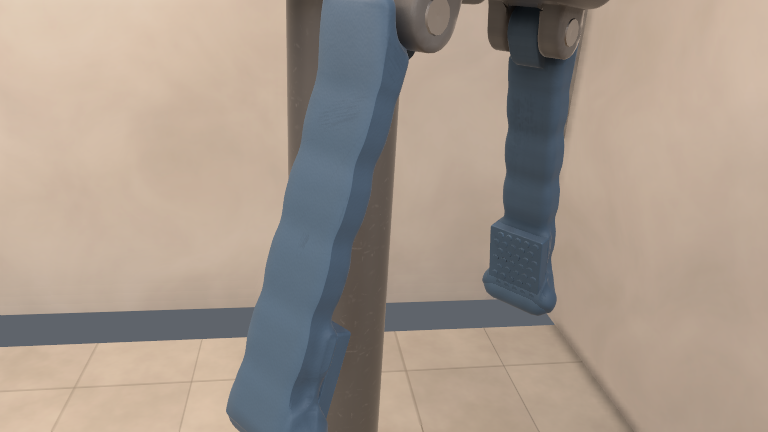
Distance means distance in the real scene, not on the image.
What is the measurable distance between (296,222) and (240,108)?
1586 mm

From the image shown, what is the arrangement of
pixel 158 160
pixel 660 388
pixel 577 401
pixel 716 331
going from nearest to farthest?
1. pixel 716 331
2. pixel 660 388
3. pixel 577 401
4. pixel 158 160

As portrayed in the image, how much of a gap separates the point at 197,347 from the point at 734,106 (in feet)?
4.96

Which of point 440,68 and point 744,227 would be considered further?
point 440,68

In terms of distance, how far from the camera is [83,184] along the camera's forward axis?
167.1 centimetres

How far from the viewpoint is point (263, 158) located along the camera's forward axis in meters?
1.72

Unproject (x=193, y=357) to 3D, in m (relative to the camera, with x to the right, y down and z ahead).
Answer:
(-0.557, 0.413, 1.655)

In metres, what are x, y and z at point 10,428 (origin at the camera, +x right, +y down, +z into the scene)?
(-0.903, 0.514, 1.369)

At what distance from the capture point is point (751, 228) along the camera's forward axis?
42.81 inches

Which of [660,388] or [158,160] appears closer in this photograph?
[660,388]

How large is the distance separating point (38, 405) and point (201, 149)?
0.80m

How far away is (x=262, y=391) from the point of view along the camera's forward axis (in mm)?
151

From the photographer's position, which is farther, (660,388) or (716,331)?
(660,388)

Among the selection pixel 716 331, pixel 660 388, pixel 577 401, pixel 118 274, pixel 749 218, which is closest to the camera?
pixel 749 218

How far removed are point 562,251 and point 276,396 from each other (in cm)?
181.8

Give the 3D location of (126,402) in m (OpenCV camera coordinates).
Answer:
(-0.669, 0.485, 1.471)

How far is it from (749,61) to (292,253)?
122.8 centimetres

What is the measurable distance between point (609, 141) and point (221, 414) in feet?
4.17

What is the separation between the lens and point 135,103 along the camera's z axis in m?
1.60

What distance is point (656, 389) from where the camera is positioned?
1.38 m

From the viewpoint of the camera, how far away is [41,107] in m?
1.57

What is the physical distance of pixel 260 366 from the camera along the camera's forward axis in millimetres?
152

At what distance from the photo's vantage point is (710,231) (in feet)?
3.92
